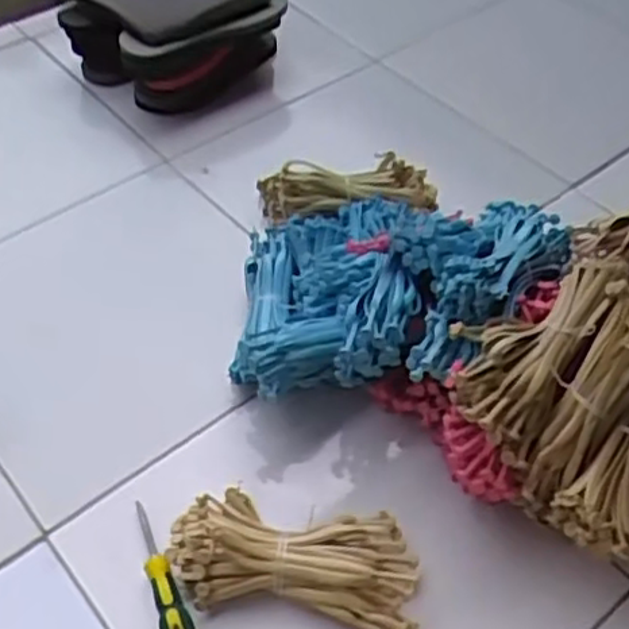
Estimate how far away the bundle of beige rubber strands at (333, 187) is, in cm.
108.8
